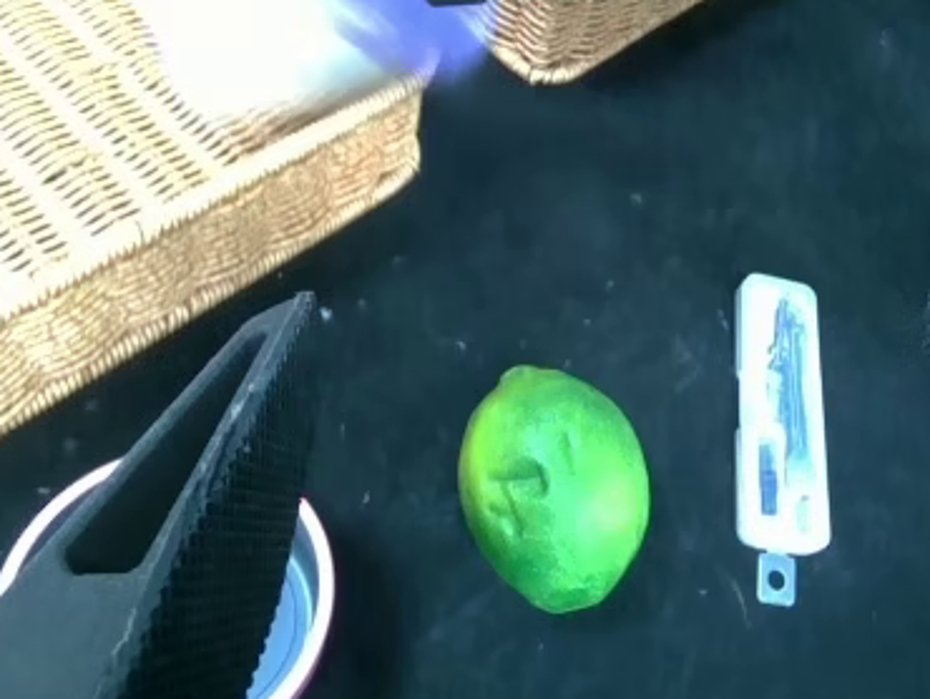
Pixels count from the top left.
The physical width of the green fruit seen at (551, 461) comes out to 7.1cm.
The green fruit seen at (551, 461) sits 26.2cm from the camera.
